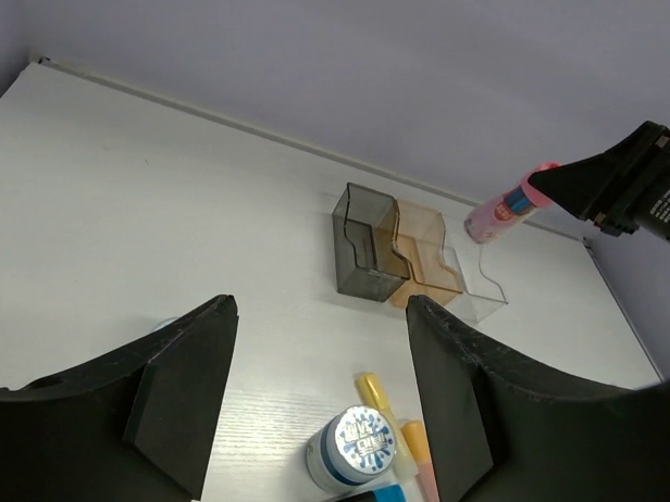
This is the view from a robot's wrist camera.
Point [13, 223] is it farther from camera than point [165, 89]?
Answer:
no
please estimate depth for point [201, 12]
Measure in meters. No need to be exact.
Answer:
0.60
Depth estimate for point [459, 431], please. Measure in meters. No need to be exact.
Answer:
0.09
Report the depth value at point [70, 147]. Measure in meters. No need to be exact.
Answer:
0.53
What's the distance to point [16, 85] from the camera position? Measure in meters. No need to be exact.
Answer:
0.56
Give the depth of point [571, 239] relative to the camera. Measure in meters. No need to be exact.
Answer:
0.98
